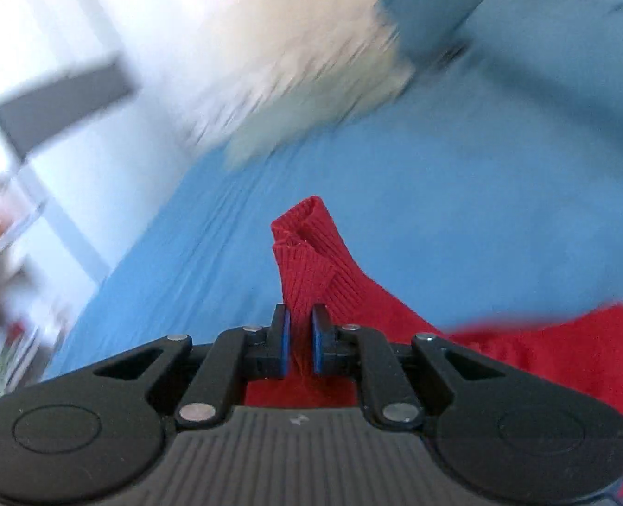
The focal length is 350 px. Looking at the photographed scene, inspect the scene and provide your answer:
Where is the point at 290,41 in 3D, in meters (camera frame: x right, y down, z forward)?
(-0.074, -0.816, 1.154)

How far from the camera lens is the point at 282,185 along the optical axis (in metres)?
0.735

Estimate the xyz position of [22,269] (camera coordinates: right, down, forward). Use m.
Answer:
(-1.033, 0.072, 0.916)

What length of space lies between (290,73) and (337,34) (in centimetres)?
24.4

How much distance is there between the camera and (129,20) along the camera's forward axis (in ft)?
3.895

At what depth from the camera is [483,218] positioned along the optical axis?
14.21 inches

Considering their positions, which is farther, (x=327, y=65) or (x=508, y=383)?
(x=327, y=65)

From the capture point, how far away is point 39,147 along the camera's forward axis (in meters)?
0.784

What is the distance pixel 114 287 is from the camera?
2.329ft

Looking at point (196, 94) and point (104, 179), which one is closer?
point (104, 179)

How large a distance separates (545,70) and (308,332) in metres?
0.715

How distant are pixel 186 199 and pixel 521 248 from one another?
0.934 m

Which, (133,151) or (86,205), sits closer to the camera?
(86,205)

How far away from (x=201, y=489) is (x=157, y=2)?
1733 mm

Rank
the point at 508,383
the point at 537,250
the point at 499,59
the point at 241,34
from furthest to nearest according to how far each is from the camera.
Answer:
1. the point at 241,34
2. the point at 499,59
3. the point at 537,250
4. the point at 508,383

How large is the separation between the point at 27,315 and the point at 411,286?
1.249m

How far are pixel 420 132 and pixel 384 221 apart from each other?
11.27 inches

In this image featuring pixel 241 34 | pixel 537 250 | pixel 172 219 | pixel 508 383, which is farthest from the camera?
pixel 241 34

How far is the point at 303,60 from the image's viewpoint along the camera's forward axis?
1.187m

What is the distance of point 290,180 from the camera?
739 millimetres

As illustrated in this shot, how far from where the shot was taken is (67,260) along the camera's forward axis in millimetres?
823

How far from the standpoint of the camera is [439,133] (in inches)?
23.03

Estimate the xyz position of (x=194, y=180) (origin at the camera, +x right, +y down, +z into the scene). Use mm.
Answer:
(-405, -249, 1131)
